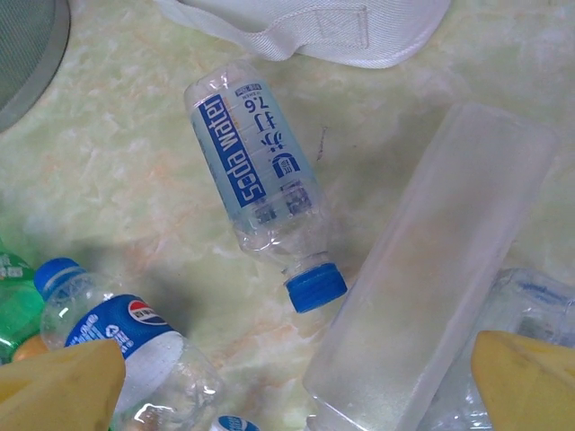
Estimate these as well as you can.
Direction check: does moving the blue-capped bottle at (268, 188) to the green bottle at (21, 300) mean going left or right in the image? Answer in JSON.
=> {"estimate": "left"}
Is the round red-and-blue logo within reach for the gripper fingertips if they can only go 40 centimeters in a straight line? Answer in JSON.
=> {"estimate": true}
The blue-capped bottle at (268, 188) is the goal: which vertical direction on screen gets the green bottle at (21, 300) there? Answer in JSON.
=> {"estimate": "up"}
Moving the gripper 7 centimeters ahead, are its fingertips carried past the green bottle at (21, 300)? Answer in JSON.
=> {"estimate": false}
